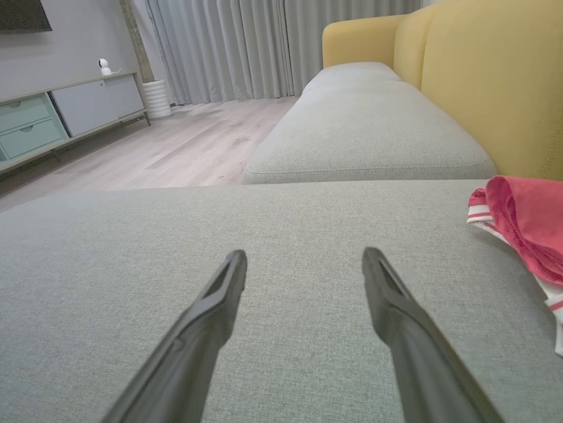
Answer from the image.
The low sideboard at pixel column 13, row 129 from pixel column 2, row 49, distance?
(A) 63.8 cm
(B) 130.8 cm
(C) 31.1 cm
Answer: (A) 63.8 cm
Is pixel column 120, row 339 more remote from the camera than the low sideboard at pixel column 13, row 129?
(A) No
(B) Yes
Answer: (A) No
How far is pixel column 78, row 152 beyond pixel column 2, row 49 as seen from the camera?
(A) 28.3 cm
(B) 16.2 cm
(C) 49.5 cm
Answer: (C) 49.5 cm
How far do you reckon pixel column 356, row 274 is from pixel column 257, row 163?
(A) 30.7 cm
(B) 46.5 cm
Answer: (B) 46.5 cm
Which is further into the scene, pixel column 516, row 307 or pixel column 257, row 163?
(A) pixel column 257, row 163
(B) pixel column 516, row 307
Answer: (A) pixel column 257, row 163
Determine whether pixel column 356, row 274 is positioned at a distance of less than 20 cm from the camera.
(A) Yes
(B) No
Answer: (B) No
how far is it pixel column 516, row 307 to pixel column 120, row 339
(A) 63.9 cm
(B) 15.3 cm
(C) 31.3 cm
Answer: (C) 31.3 cm
